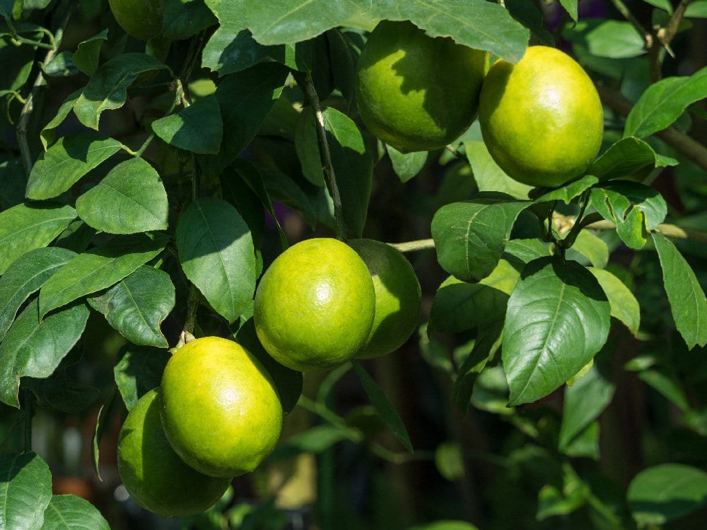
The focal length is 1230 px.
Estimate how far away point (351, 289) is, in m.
0.594
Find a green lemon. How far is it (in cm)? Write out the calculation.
Location: (540, 116)
Opposite edges: (525, 52), (558, 184)
Size in pixels = sqrt((558 - 525)^2 + (184 - 52)^2) = 136 px
True size: about 6.4 cm
Depth = focal length * true size / size in pixels = 1230 * 6.4 / 136 = 57.9 cm
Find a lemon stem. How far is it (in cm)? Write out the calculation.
Location: (326, 156)
Opposite edges: (307, 74), (344, 240)
Size in pixels = sqrt((344 - 307)^2 + (240 - 74)^2) = 170 px
True size: about 8.9 cm
Depth = focal length * true size / size in pixels = 1230 * 8.9 / 170 = 64.4 cm
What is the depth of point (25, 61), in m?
0.798
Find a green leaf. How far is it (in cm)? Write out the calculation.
Location: (552, 326)
Opposite edges: (521, 403), (576, 263)
Size in pixels = sqrt((576 - 521)^2 + (403 - 263)^2) = 150 px
True size: about 7.3 cm
Depth = focal length * true size / size in pixels = 1230 * 7.3 / 150 = 59.9 cm
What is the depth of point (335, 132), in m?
0.687
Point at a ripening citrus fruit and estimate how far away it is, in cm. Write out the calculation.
Location: (219, 408)
Opposite edges: (196, 340), (242, 473)
Size in pixels = sqrt((242 - 196)^2 + (473 - 340)^2) = 141 px
True size: about 6.9 cm
Depth = focal length * true size / size in pixels = 1230 * 6.9 / 141 = 60.2 cm
